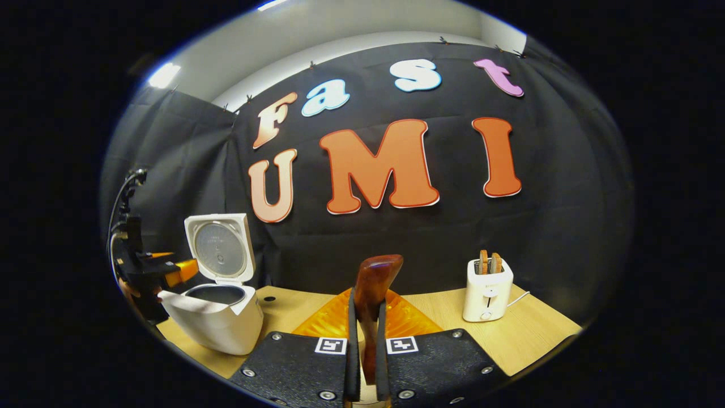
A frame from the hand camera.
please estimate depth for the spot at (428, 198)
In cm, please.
The depth is 50.8 cm.
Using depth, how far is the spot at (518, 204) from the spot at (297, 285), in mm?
That's roughly 936 mm.
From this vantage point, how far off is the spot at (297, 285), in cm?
70.2 cm from the camera.
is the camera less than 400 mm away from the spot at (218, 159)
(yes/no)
no
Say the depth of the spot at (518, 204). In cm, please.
Maybe 43.7 cm.
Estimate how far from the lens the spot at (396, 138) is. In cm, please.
Roughly 51.2 cm.
